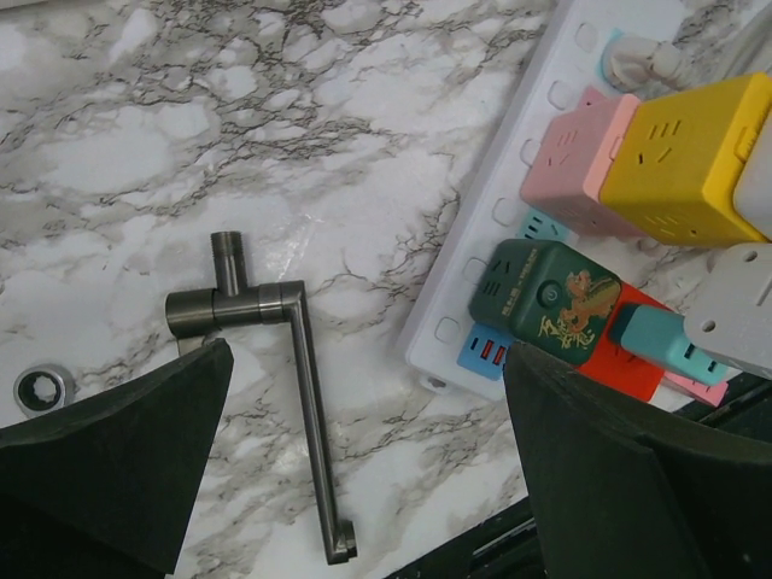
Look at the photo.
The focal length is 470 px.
Viewed in portrait after a clockwise quarter-turn, does the long white power strip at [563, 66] lie toward the top or bottom? bottom
In the picture, is moving to the long white power strip from the centre a move towards or away from the right edge? towards
